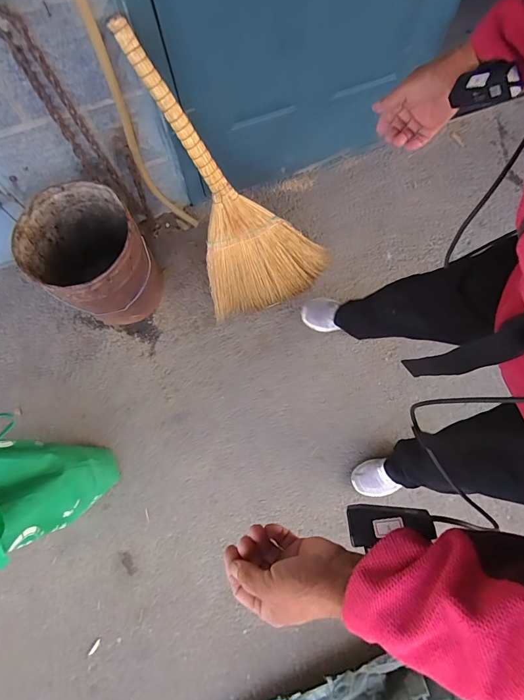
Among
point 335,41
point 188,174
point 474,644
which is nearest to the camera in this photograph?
point 474,644

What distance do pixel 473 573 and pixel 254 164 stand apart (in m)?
1.211

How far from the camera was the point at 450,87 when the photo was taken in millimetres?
471

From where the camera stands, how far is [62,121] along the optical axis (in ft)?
2.876

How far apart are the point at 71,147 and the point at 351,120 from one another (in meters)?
0.821

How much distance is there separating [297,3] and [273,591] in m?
1.150

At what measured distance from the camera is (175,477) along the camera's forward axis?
1103mm

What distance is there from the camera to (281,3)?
2.824 feet

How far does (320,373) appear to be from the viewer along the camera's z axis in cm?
117.1

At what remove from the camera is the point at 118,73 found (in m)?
0.835

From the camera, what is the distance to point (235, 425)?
114.5 centimetres

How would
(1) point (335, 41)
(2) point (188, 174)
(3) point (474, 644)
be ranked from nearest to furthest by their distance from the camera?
1. (3) point (474, 644)
2. (1) point (335, 41)
3. (2) point (188, 174)

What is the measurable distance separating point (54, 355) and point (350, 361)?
929 millimetres

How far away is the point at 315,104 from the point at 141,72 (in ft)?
1.708

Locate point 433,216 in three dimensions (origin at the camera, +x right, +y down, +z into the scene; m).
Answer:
(0.583, -0.453, 1.276)

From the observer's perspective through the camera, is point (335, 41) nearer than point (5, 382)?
Yes

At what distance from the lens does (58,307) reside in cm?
120.2

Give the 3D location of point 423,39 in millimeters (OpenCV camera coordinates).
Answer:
(432, -831, 1006)

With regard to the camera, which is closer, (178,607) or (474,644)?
(474,644)

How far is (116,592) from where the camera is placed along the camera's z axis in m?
1.024

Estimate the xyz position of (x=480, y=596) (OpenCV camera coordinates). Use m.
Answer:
(0.144, 0.162, 0.247)

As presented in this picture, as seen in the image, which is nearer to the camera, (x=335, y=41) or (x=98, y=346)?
(x=335, y=41)

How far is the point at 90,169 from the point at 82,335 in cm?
48.6
